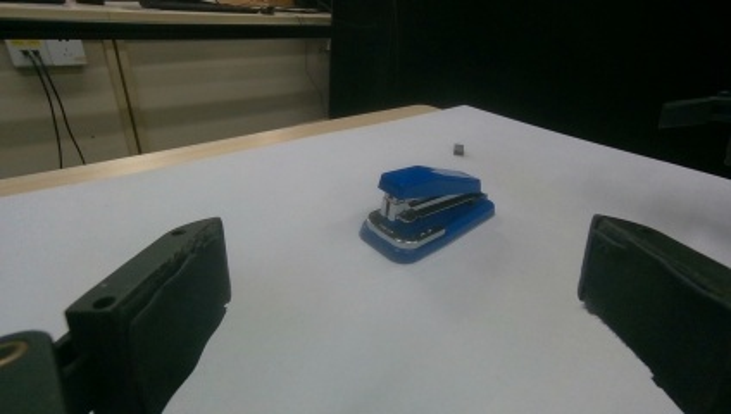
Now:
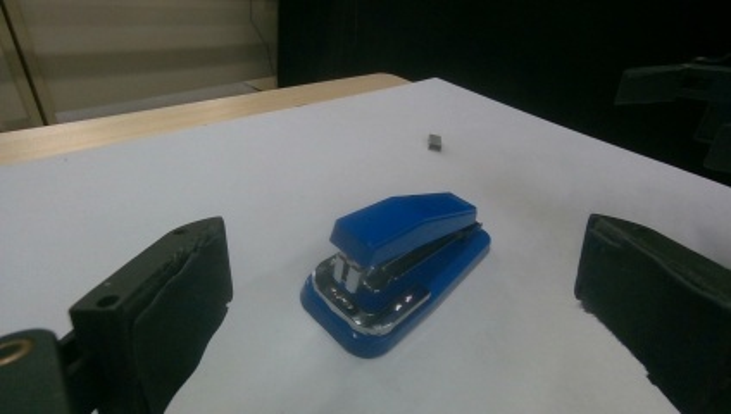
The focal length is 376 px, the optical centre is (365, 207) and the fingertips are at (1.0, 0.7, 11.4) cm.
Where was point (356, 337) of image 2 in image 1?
[394, 250]
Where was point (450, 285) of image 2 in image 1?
[462, 229]
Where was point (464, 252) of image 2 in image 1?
[473, 211]
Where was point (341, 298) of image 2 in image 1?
[385, 228]
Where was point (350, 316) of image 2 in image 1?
[392, 237]
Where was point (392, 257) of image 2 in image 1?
[417, 201]
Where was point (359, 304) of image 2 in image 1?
[397, 231]
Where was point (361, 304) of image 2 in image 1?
[398, 231]
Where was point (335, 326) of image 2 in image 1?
[381, 246]
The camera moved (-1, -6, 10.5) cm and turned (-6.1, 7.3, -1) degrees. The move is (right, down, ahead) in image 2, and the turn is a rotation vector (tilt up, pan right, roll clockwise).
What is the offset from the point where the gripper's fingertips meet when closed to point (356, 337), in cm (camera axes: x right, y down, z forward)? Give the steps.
In image 1: (394, 250)
Lens distortion: small
Corrected for the turn = (394, 250) rotated by (6.1, -7.3, 1) degrees = (346, 210)
Parallax in y = 210 - 337 = -127 px
Pixels from centre = 210 - 207 = 3 px
Depth = (focal length · move down - pixels from centre · move ahead) / parallax = (376 · (-6) - 3 · 10.5) / (-127) = (-2256 - 31.5) / (-127) = -2287.5 / (-127) = 18.0 cm
Right of the camera = (x - centre x) · depth / focal length = (356 - 365) · 18.0 / 376 = -0.4 cm
Down from the camera = (y - centre y) · depth / focal length = (337 - 207) · 18.0 / 376 = 6.2 cm
From the fingertips = (right, down, depth) - fingertips = (-0.4, 6.2, 18.0) - (1.0, 0.7, 11.4) = (-1.4, 5.5, 6.6) cm
If I closed now, would that point be between the fingertips? no
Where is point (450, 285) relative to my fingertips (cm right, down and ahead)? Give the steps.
In image 1: (462, 229)
Lens distortion: small
Corrected for the turn = (462, 229) rotated by (6.1, -7.3, 1) degrees = (412, 190)
Parallax in y = 190 - 285 = -95 px
Pixels from centre = 190 - 207 = -17 px
Depth = (focal length · move down - pixels from centre · move ahead) / parallax = (376 · (-6) - (-17) · 10.5) / (-95) = (-2256 - (-178.5)) / (-95) = -2077.5 / (-95) = 21.9 cm
Right of the camera = (x - centre x) · depth / focal length = (450 - 365) · 21.9 / 376 = 5.0 cm
Down from the camera = (y - centre y) · depth / focal length = (285 - 207) · 21.9 / 376 = 4.5 cm
From the fingertips = (right, down, depth) - fingertips = (5.0, 4.5, 21.9) - (1.0, 0.7, 11.4) = (4.0, 3.8, 10.5) cm
If I closed now, would that point be between the fingertips? no
